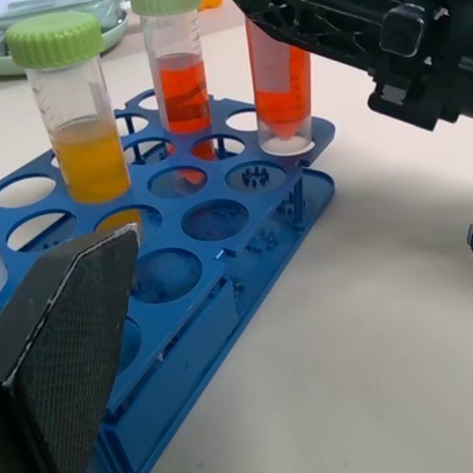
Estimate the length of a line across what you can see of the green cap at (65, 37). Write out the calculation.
Real span ≈ 3.2 cm
Edge pixels: (8, 47), (99, 32)
Apparent span = √((99 − 8)² + (47 − 32)²) = 92 px
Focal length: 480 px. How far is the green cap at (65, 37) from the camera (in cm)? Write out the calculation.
Depth = focal length × real span ÷ apparent span = 480 × 3.2 ÷ 92 = 16.7 cm
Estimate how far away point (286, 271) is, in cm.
23.3
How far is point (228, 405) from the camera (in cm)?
17.7
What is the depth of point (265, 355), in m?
0.195
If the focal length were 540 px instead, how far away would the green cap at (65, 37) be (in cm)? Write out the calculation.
Depth = focal length × real span ÷ apparent span = 540 × 3.2 ÷ 92 = 18.8 cm
